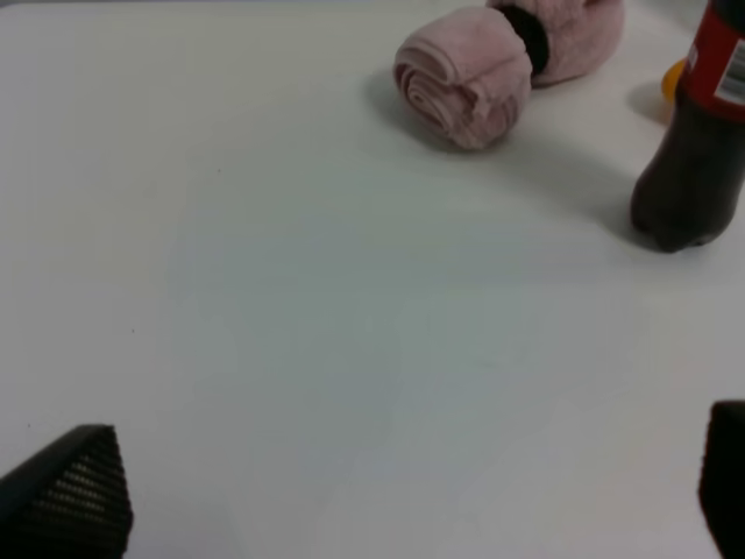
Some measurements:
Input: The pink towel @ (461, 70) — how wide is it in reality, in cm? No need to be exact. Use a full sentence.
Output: To fit around the pink towel @ (461, 70), the fingers should spread 8 centimetres.
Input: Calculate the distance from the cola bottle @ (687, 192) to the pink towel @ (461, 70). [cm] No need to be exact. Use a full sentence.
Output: The vector from the cola bottle @ (687, 192) to the pink towel @ (461, 70) has a length of 16 centimetres.
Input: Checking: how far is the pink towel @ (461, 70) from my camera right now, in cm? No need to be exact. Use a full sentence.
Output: The pink towel @ (461, 70) lies at roughly 46 centimetres from the camera.
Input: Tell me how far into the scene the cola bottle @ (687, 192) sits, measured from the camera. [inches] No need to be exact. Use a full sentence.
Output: From where the picture was taken, the cola bottle @ (687, 192) is about 17 inches away.
